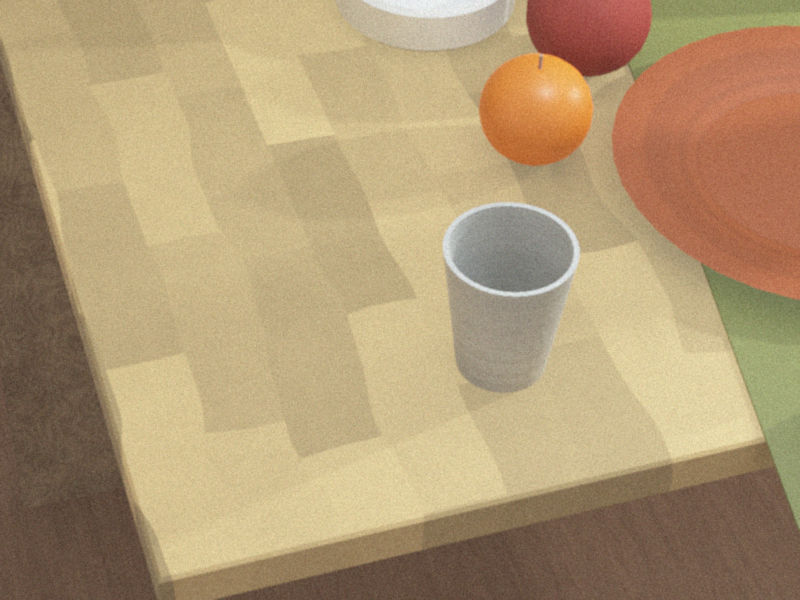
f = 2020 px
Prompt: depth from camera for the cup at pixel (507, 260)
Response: approximately 113.7 cm

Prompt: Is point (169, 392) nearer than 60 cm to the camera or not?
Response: nope

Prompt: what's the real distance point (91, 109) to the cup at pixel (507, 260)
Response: approximately 32.2 cm

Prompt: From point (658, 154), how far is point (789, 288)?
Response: approximately 13.8 cm

